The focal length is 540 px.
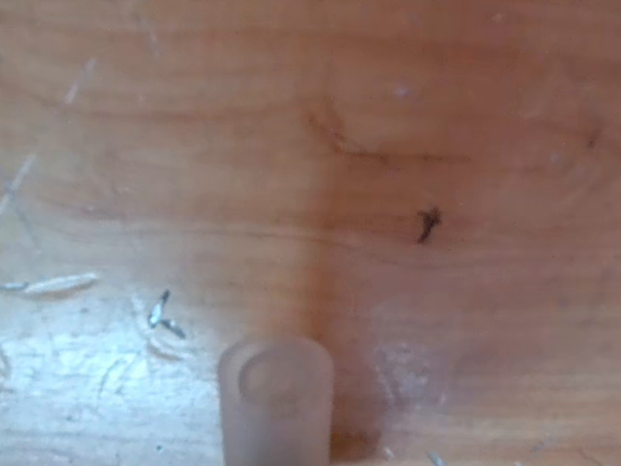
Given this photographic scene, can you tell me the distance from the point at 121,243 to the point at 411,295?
0.05m

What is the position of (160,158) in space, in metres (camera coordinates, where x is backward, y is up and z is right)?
(-0.081, 0.011, -0.023)

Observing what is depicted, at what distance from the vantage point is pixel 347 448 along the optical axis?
10.5cm

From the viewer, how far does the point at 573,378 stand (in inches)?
3.90

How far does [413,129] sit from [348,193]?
0.52 inches

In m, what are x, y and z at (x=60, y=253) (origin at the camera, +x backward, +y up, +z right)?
(-0.086, -0.003, -0.042)

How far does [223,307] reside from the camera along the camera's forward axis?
0.299 ft

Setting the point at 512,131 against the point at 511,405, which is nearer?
the point at 512,131

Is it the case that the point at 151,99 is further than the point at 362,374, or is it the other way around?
the point at 362,374

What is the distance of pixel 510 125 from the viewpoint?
8.0 centimetres

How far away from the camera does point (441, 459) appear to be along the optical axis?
106mm

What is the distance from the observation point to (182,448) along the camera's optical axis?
10.4 centimetres

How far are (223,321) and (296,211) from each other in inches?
0.91

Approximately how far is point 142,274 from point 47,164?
22 mm

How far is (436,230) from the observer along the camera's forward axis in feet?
0.28

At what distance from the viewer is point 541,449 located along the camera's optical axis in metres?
0.10

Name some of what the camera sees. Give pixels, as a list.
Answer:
- clear pen cap (277, 418)
